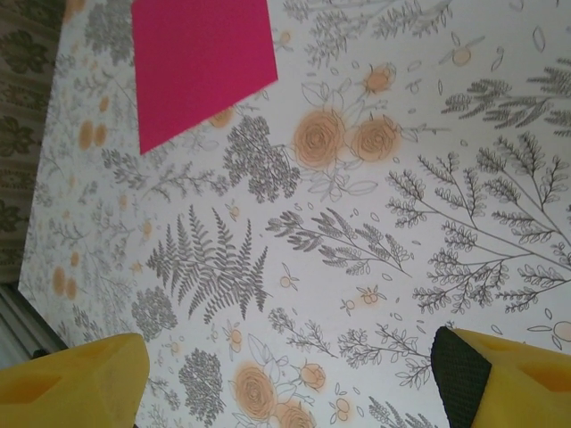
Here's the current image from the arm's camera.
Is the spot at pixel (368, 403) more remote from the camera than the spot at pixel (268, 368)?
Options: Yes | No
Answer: No
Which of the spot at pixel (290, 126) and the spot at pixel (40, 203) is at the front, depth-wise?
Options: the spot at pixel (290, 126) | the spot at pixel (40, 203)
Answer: the spot at pixel (290, 126)
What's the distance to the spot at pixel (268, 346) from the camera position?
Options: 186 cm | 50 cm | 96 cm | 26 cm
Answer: 26 cm
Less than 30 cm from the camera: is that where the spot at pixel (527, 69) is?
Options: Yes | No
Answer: Yes
